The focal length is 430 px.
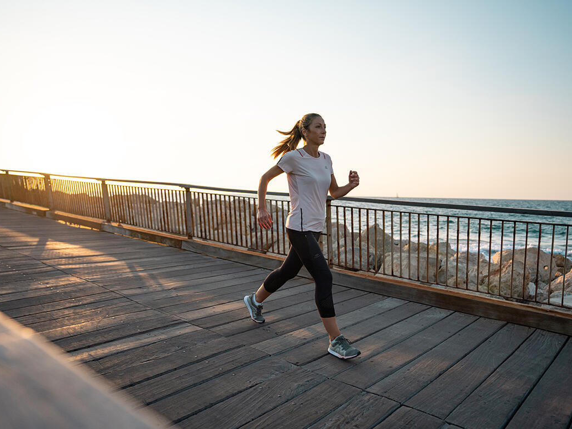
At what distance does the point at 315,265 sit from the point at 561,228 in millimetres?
40201

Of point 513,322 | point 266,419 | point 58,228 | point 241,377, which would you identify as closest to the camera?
point 266,419

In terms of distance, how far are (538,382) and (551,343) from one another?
794mm

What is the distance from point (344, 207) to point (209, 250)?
9.38ft

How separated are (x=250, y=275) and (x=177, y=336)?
2.36 m

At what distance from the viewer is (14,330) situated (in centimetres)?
43

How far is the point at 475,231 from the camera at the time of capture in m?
34.5

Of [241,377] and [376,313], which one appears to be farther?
[376,313]

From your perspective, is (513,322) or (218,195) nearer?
(513,322)

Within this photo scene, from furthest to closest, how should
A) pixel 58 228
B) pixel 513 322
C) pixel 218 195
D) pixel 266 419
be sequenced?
pixel 58 228
pixel 218 195
pixel 513 322
pixel 266 419

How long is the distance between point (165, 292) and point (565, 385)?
4.03 m

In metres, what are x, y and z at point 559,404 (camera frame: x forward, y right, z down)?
(2.80, 1.76, 1.23)

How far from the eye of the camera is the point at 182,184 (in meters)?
7.60

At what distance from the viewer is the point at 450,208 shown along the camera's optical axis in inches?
182

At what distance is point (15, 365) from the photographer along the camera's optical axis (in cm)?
38

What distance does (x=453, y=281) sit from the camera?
10.7 metres

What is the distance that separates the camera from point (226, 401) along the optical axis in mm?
2786

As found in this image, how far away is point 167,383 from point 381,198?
127 inches

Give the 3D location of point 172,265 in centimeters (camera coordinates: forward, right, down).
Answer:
(669, -176, 79)

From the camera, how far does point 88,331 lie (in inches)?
151

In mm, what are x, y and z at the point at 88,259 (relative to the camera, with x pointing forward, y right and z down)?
(6934, -3199, 719)

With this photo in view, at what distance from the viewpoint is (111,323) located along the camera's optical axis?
161 inches

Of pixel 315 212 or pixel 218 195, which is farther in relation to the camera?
pixel 218 195
